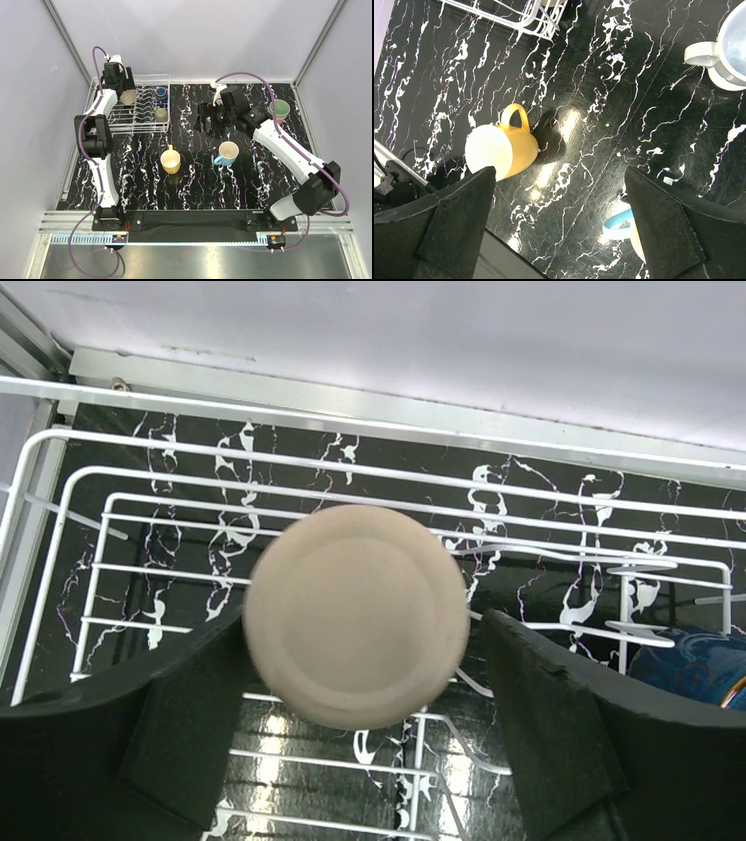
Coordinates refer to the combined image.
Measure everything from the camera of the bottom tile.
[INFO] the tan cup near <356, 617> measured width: 6 centimetres.
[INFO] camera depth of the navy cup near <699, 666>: 21 centimetres.
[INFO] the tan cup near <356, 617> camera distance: 12 centimetres.
